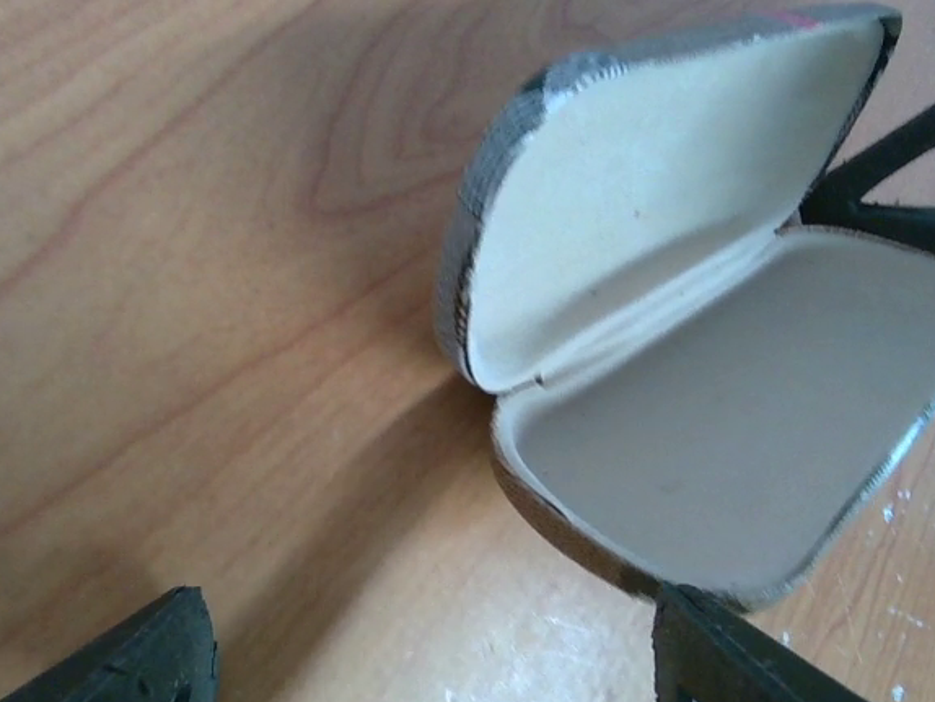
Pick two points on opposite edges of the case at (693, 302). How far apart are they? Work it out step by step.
Real span: about 9.3 cm
Opposite edges: (641, 41), (754, 607)
Span in pixels = sqrt((754 - 641)^2 + (607 - 41)^2) = 577 px
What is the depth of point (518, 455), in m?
0.113
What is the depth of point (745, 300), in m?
0.161
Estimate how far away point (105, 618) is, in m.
0.092
